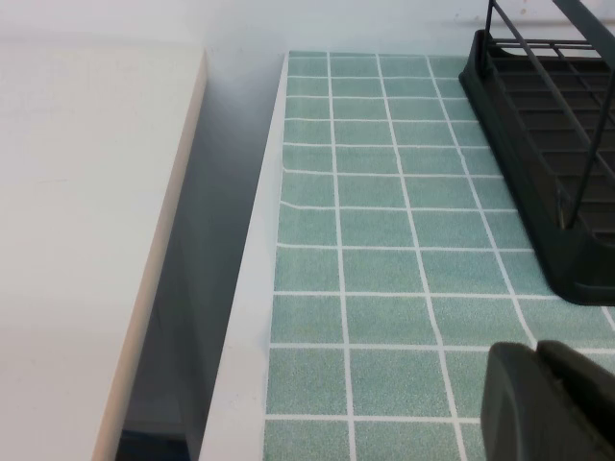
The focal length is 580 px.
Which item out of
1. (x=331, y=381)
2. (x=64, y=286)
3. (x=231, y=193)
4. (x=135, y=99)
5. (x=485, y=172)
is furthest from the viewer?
(x=231, y=193)

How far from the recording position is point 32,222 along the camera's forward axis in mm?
363

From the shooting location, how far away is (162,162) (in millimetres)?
419

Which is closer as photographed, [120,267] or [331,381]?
[331,381]

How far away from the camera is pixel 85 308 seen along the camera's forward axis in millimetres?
312

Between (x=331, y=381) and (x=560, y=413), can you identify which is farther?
(x=331, y=381)

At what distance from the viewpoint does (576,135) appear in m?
0.416

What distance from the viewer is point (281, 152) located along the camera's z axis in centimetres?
42.1

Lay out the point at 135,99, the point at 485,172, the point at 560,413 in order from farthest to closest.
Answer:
the point at 135,99 > the point at 485,172 > the point at 560,413

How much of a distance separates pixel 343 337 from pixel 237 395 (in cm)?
6.0

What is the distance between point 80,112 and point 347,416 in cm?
33.6

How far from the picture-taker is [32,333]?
29.8 cm

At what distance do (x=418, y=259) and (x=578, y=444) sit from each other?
0.855ft

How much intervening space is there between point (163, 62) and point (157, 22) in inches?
1.52

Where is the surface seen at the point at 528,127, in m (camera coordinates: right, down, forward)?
(0.155, -0.077, 0.417)

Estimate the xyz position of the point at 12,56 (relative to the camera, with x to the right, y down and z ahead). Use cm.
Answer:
(-27.1, -16.4, 53.7)

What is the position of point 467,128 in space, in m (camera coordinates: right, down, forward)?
(0.122, -0.083, 0.453)

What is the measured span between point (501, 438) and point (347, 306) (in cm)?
20.2

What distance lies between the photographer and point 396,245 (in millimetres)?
346

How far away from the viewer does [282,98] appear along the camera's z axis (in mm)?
482

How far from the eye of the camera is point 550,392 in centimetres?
9.1

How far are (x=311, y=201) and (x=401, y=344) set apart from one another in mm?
123
